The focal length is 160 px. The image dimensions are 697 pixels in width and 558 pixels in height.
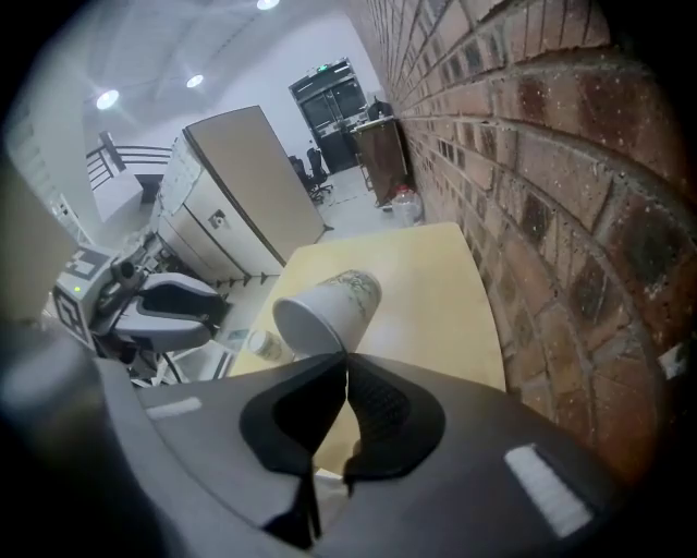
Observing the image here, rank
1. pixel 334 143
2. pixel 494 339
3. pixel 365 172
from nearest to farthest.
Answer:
pixel 494 339 < pixel 365 172 < pixel 334 143

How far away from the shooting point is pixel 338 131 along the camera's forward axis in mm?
4075

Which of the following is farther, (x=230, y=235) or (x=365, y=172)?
(x=365, y=172)

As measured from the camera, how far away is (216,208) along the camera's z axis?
1343 millimetres

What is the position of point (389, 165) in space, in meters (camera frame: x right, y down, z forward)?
(0.430, -1.098, 1.506)

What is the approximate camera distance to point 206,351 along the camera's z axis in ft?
4.364

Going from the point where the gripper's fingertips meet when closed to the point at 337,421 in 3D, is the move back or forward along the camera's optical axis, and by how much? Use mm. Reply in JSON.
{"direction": "forward", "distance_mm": 117}

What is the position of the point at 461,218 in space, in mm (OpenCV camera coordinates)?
(310, -144, 387)

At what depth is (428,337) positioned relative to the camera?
26.8 cm

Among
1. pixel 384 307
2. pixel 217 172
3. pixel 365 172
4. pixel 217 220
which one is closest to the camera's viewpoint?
pixel 384 307

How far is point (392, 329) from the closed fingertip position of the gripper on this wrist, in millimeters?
229

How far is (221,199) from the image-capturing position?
4.063ft

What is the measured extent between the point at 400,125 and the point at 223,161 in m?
1.804

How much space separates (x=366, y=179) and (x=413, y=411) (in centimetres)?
335.2

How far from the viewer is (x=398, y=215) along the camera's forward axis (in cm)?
147.6

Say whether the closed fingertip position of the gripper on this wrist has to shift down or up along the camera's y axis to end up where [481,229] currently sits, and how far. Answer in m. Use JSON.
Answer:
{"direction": "up", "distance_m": 0.135}

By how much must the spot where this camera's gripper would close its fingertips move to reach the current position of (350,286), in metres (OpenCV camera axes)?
(0.009, -0.040, 0.031)

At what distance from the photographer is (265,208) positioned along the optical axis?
1.524 meters

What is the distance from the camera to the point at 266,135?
1.375 meters

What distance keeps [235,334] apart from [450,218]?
2.169 m

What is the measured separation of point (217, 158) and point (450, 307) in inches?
72.80

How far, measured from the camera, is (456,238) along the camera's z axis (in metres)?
0.394

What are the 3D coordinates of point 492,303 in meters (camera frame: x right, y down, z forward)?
(0.272, 0.061, 0.247)

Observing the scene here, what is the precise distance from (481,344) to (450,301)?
102 millimetres

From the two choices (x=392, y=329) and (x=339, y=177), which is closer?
(x=392, y=329)

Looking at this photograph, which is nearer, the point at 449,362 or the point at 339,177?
the point at 449,362

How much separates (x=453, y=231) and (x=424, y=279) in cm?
19.3
